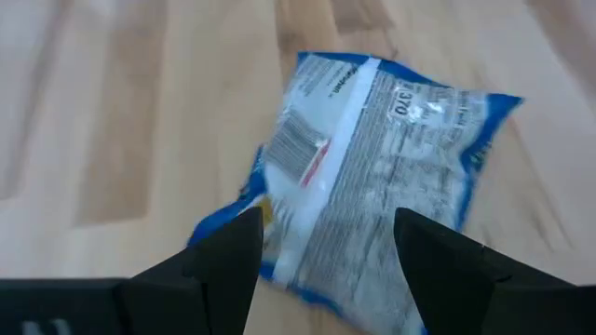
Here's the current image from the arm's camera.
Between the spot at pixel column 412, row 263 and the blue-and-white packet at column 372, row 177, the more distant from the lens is the blue-and-white packet at column 372, row 177.
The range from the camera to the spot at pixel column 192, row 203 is 19.1 cm.
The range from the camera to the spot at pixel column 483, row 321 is 6.2 cm.
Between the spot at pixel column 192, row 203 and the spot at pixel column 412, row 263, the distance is 14.3 cm.
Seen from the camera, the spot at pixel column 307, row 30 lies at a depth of 24.2 cm.
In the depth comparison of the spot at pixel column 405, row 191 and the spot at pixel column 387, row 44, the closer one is the spot at pixel column 405, row 191.
